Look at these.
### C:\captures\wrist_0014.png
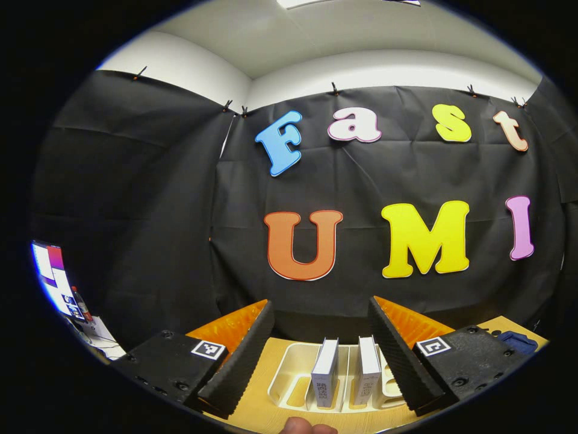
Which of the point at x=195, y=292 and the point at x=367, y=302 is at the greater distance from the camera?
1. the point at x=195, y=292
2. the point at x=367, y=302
1
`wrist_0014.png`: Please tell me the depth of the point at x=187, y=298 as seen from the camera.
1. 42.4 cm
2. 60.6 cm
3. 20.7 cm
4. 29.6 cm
2
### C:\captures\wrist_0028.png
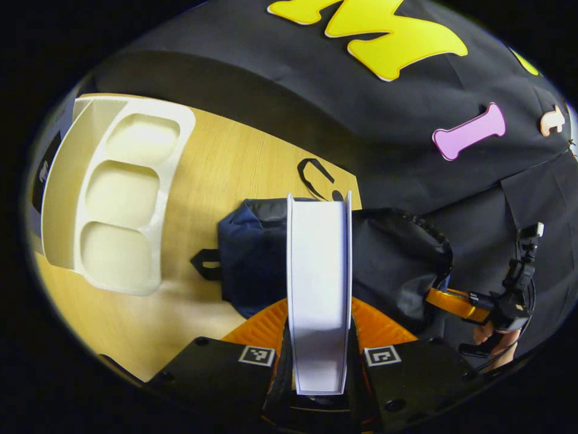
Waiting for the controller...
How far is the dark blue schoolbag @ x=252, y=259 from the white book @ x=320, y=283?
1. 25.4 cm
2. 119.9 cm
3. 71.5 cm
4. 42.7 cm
1
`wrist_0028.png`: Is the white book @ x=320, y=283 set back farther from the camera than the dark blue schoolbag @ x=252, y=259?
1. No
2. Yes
1
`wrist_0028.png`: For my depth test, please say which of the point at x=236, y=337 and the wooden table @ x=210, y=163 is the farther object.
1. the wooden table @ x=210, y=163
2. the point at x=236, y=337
1
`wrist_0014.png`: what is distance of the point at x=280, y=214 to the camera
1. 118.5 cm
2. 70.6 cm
2
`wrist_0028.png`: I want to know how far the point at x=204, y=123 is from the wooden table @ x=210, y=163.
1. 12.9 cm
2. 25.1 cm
1
